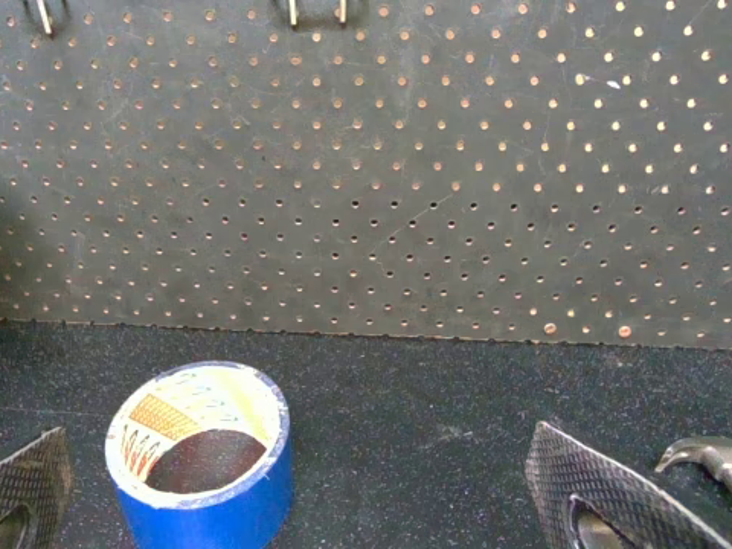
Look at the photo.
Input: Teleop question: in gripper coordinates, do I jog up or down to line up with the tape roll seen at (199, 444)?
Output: down
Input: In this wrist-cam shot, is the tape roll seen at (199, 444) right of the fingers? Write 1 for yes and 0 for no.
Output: 0
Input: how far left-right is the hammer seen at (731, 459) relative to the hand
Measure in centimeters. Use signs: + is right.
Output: 22.2
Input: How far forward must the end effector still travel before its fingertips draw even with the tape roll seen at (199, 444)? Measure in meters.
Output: 0.136
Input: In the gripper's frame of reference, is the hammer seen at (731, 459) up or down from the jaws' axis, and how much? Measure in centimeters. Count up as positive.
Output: -13.1
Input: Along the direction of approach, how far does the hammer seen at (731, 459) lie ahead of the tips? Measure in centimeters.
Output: 11.4
